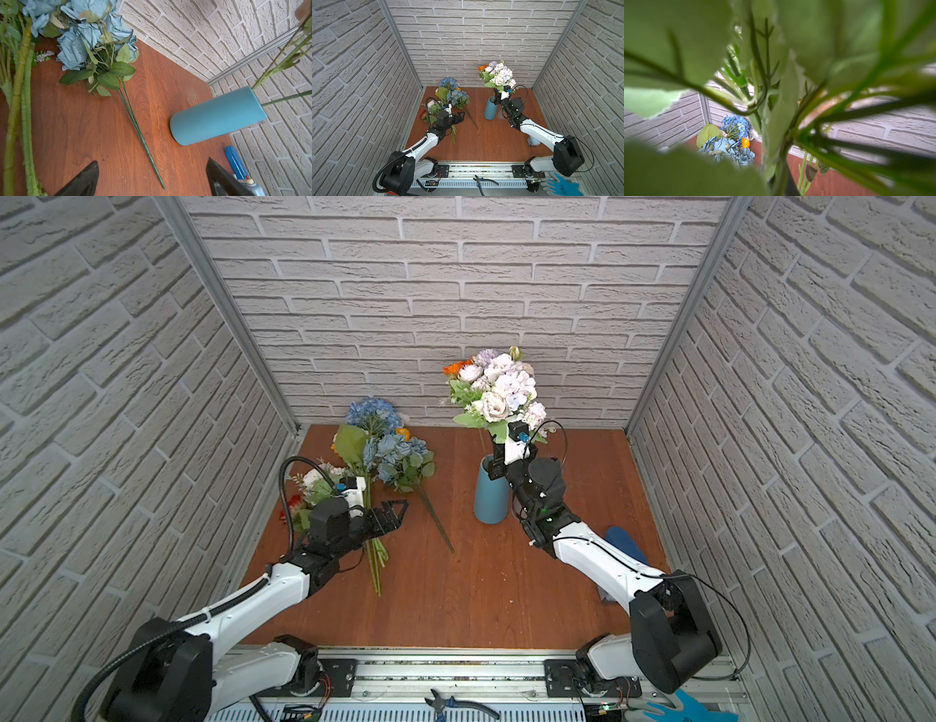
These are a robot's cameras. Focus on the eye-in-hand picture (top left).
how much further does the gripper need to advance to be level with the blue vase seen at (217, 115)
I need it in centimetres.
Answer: About 15.0 centimetres
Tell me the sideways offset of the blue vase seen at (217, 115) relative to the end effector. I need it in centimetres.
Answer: Right by 15.2 centimetres
